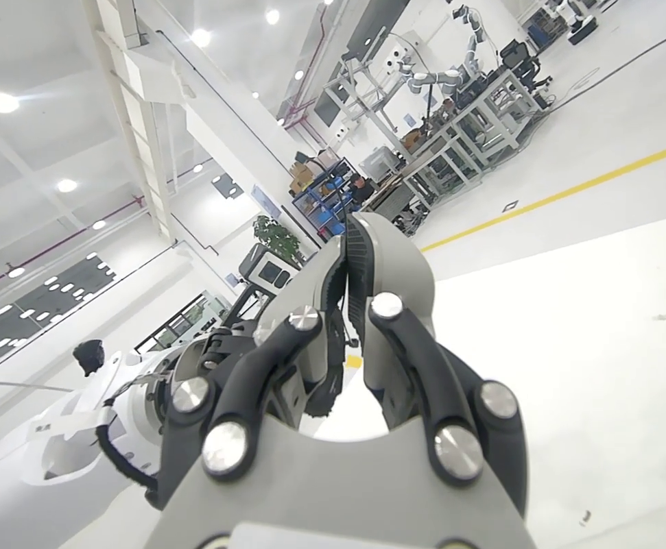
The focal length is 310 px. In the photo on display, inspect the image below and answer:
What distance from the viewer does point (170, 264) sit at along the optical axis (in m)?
6.20

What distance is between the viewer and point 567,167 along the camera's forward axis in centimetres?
225.7

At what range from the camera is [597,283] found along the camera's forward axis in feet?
1.30

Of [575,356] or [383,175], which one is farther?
[383,175]

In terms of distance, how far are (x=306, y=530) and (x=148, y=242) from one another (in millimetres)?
7161

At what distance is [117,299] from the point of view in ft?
19.01

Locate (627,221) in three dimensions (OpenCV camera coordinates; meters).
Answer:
(1.467, -0.271, 1.441)

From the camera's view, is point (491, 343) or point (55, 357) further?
point (55, 357)

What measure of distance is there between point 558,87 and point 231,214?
5.77 meters

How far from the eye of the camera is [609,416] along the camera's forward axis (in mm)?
287

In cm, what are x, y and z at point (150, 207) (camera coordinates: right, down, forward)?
(-354.4, -136.2, 595.5)

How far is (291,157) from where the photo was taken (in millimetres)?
3726

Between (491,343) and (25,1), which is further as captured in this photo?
(25,1)

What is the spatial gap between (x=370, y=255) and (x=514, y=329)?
1.431 ft

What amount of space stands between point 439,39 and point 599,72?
2422mm

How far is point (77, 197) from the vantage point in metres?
4.88

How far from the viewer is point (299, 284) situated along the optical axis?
107 millimetres

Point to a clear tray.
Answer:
(646, 540)
